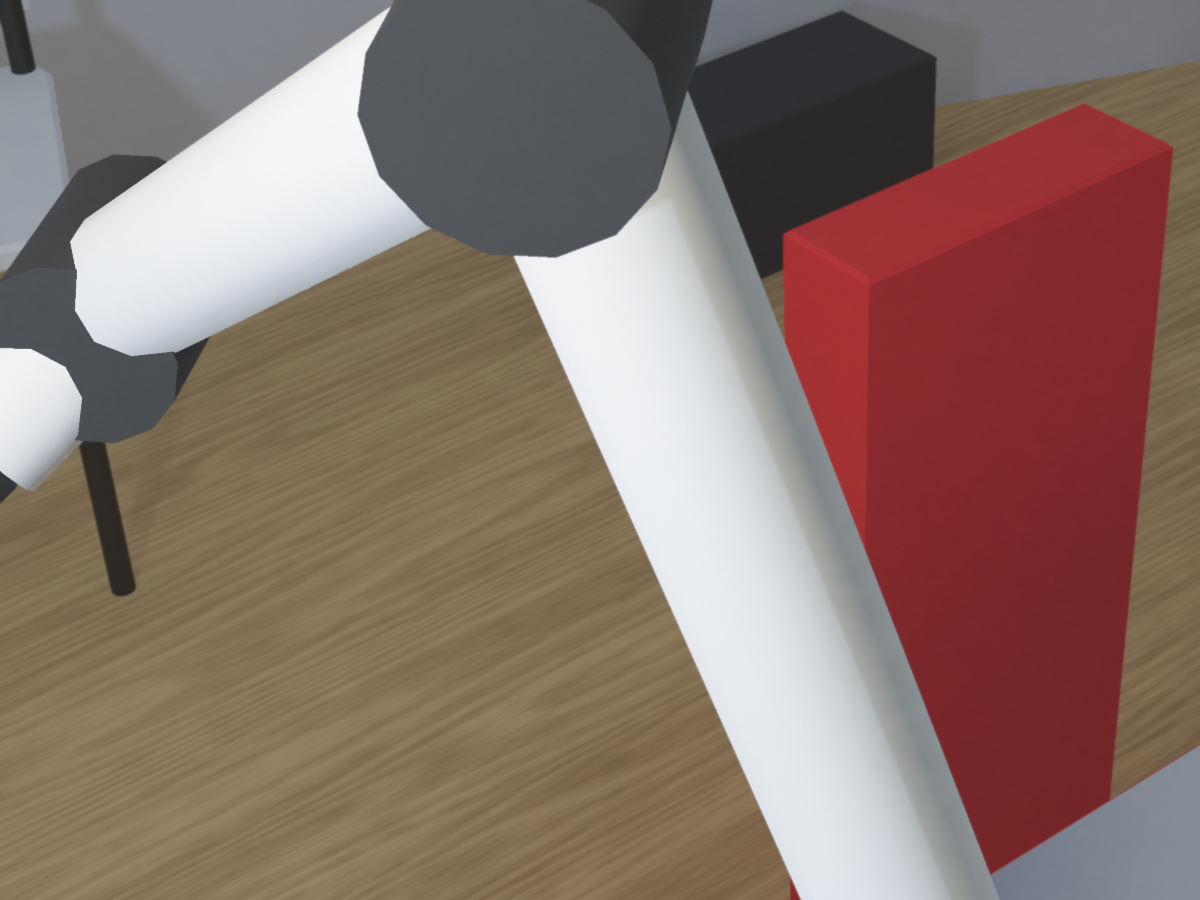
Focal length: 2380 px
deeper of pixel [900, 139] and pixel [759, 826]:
Pixel [900, 139].
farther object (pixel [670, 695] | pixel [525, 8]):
Pixel [670, 695].
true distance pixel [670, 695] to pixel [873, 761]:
1.8m.
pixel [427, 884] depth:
2.3m.
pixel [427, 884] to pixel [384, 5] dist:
1.4m.
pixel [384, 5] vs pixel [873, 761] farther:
Pixel [384, 5].
